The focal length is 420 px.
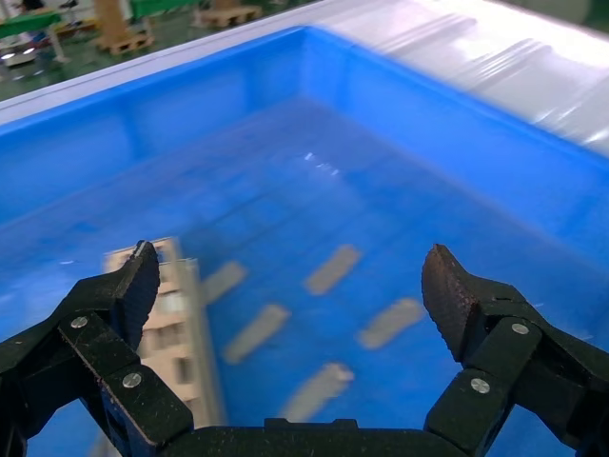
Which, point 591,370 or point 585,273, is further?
point 585,273

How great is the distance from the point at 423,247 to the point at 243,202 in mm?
151

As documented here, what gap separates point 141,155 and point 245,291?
184mm

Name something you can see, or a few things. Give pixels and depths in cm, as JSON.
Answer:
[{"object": "tray floor", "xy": [399, 218], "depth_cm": 34.2}]

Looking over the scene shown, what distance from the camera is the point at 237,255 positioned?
0.310 m

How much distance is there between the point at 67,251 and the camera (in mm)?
308

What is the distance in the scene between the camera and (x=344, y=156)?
0.401m

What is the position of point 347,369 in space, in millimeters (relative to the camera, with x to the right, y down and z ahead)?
(25, 84, 247)

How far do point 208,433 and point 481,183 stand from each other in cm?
33.8

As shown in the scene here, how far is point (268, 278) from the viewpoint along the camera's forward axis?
0.296 metres

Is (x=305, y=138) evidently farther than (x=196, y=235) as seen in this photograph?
Yes

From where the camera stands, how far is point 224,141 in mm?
416

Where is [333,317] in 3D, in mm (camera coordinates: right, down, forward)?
(18, 58, 273)

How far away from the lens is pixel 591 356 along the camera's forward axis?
0.342ft

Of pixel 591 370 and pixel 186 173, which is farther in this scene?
pixel 186 173

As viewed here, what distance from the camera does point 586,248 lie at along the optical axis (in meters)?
0.311

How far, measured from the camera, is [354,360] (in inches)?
9.88

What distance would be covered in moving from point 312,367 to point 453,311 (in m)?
0.130
